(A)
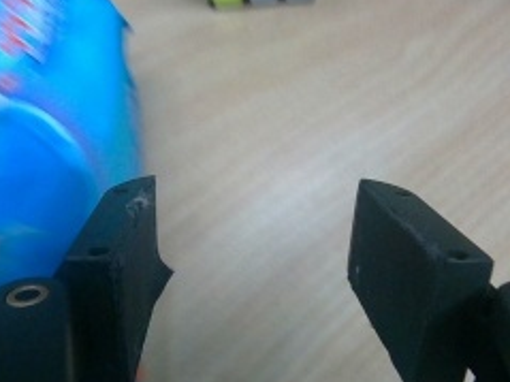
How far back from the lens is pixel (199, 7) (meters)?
0.266 m.
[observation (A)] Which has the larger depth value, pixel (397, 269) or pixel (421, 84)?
Pixel (421, 84).
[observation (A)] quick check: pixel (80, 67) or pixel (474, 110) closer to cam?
Pixel (80, 67).
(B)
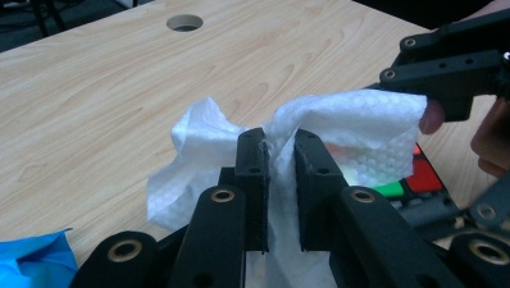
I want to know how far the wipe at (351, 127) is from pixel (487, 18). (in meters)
0.095 m.
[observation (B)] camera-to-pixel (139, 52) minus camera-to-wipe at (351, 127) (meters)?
0.228 m.
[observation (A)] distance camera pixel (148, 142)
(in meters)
0.204 m.
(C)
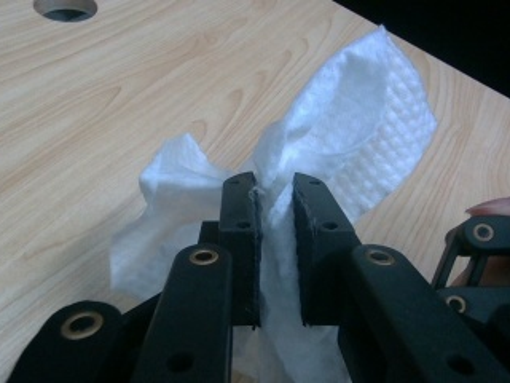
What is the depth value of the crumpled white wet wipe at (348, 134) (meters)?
0.114 m.
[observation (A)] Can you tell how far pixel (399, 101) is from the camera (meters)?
0.224 m.
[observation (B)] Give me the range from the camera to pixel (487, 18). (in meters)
0.131 m.
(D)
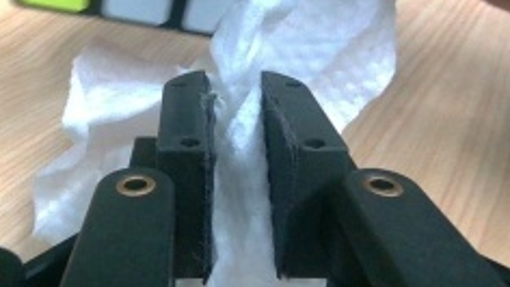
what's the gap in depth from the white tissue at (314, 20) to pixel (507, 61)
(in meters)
0.139 m.
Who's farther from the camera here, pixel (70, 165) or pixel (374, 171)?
Pixel (70, 165).
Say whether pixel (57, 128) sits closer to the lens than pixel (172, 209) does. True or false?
False.
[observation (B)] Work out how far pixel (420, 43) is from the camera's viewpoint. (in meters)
0.145 m.
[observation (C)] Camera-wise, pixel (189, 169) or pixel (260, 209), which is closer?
Pixel (260, 209).
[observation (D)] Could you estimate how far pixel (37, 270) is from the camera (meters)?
0.064 m.
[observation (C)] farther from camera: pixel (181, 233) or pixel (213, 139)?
Pixel (213, 139).
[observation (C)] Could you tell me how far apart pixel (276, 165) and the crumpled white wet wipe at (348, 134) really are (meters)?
0.028 m.
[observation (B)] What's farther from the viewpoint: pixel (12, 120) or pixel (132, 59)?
Pixel (132, 59).
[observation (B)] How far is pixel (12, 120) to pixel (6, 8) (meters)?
1.843 m.
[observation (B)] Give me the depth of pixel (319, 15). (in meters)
0.415 m.
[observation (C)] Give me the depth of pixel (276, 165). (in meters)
0.103 m.
